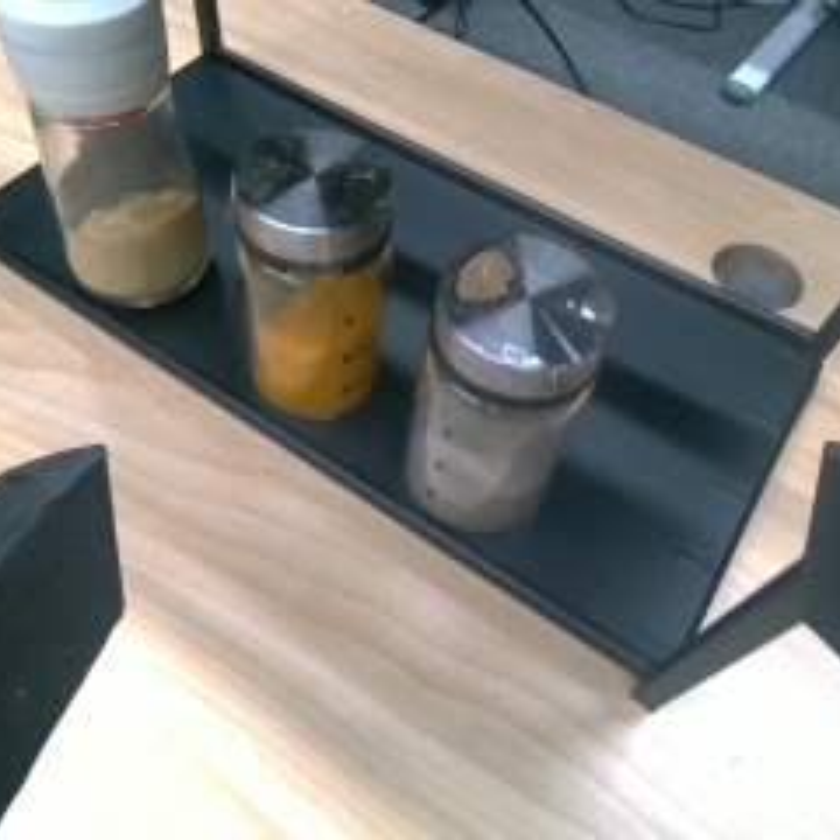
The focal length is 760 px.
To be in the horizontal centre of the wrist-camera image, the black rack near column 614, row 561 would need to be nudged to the left.
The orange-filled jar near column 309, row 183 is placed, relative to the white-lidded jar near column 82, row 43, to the right in this shot.
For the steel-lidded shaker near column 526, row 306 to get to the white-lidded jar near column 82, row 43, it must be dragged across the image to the left.
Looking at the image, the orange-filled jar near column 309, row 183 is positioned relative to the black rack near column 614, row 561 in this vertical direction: up.
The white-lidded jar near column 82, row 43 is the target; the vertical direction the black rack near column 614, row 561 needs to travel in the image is up.
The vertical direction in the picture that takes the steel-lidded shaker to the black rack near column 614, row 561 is down.
